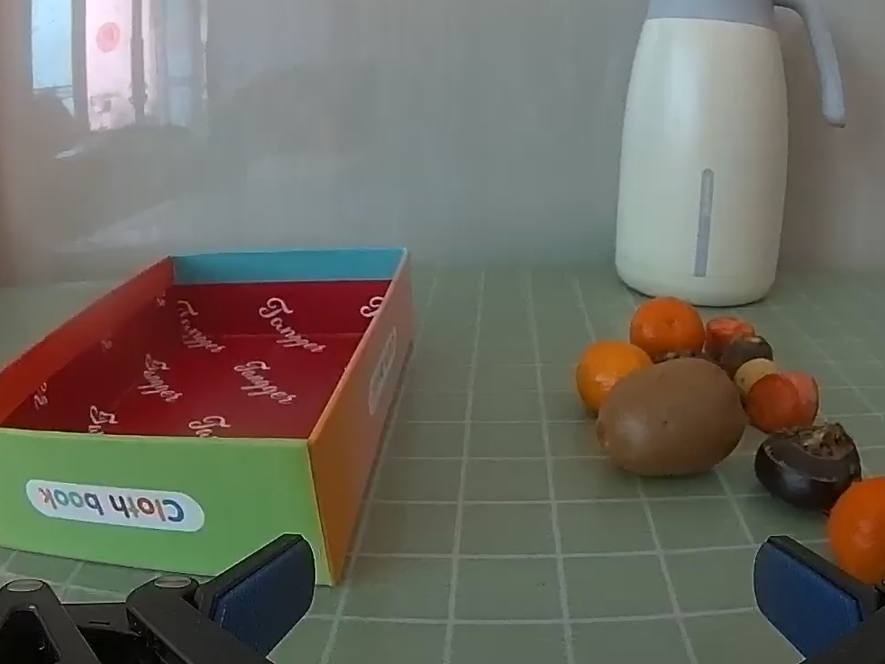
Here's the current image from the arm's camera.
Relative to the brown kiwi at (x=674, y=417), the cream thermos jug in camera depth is farther.
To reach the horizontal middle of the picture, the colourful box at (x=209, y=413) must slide right.
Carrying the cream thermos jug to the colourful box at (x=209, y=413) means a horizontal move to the left in the frame.
